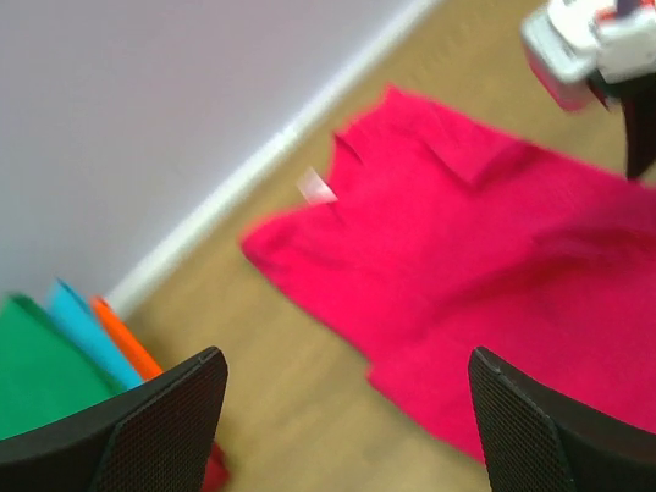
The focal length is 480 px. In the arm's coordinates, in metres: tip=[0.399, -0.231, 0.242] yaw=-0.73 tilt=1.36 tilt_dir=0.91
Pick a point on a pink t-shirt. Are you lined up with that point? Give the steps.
Pink t-shirt: pixel (463, 238)
Going straight down, the gripper lands at: (457, 462)
Offset right in the picture ~ 0.023 m
Offset up in the picture ~ 0.175 m
Picture right, in the arm's axes = (cos(yaw), sin(yaw)) = (cos(-0.73), sin(-0.73)) = (0.745, -0.667)
Picture up, in the arm's axes = (-sin(yaw), cos(yaw)) = (0.667, 0.745)
Move = offset right * picture right + offset up * picture up = 0.023 * (0.745, -0.667) + 0.175 * (0.667, 0.745) = (0.134, 0.115) m
Target = tip + move = (0.399, -0.231) + (0.134, 0.115) = (0.533, -0.116) m
Length of the move = sqrt(0.134**2 + 0.115**2) = 0.177 m
Lined up (within 0.02 m)? 0.177 >= 0.02, so no
